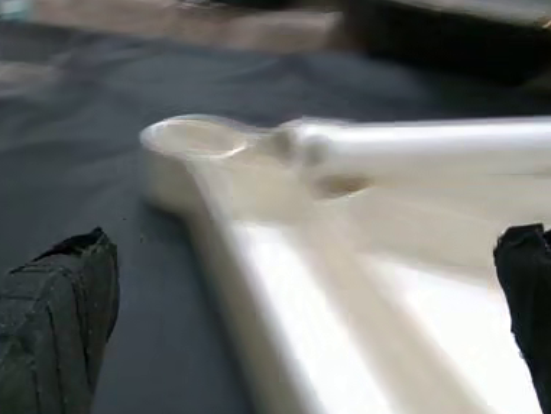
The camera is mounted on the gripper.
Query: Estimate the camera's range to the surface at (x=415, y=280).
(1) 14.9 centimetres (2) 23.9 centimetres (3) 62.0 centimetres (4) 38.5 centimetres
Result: (2)
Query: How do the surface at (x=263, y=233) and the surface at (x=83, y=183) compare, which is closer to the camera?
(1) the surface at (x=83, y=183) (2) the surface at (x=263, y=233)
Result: (2)
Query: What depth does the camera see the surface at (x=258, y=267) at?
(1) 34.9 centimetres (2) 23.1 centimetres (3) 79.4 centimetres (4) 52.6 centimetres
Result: (2)
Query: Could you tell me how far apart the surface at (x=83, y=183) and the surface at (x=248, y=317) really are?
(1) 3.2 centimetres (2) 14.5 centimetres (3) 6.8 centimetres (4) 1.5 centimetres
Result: (2)
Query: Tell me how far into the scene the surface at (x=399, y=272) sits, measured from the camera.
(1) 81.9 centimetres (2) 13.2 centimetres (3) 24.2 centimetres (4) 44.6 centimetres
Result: (3)
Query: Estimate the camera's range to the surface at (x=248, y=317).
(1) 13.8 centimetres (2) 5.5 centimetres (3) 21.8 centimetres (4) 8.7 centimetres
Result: (3)
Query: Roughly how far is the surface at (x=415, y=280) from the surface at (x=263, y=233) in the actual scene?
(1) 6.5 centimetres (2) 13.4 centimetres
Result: (1)
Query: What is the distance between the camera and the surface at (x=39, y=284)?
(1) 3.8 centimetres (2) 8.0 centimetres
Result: (2)
